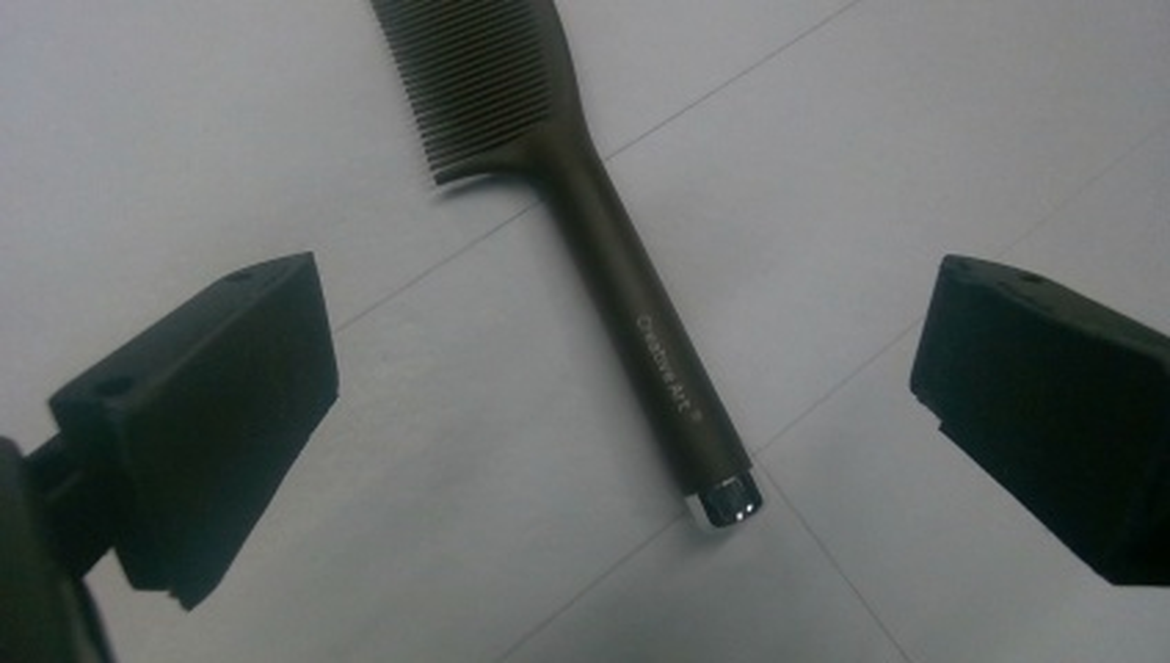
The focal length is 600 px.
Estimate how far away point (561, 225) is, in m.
0.164
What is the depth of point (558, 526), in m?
0.153
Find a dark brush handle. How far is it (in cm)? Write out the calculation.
Pixel: (696, 435)
Opposite edges: (558, 142), (737, 519)
Size in the image = sqrt((737 - 558)^2 + (519 - 142)^2) = 417 px
Physical size ≈ 10.8 cm
Depth = focal length * physical size / size in the image = 600 * 10.8 / 417 = 15.5 cm
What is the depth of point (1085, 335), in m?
0.064
